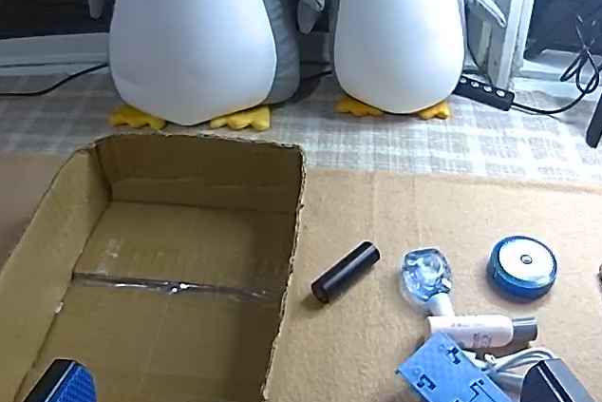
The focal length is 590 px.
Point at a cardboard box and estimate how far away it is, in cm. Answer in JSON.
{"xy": [152, 264], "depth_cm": 39.3}
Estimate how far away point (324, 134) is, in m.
0.518
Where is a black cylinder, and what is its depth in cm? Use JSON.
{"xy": [363, 256], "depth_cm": 38.9}
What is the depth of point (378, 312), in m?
0.373
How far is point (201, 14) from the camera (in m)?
0.454
